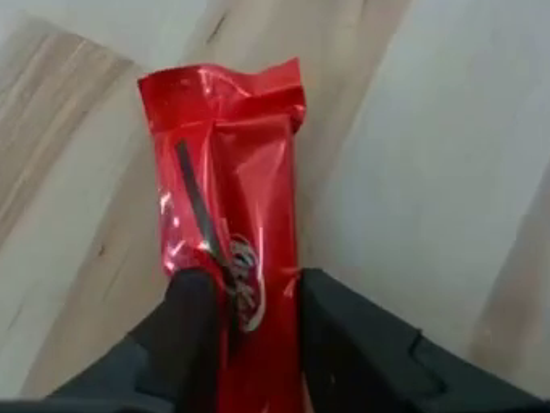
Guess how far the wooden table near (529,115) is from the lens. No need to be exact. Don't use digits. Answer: twelve centimetres
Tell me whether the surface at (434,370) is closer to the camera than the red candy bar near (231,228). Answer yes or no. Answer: yes
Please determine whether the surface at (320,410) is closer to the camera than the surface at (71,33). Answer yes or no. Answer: yes
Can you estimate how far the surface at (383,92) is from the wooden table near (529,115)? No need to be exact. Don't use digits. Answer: three centimetres
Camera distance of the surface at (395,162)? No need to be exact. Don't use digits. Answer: twelve centimetres
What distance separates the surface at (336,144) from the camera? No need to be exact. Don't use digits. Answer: twelve centimetres
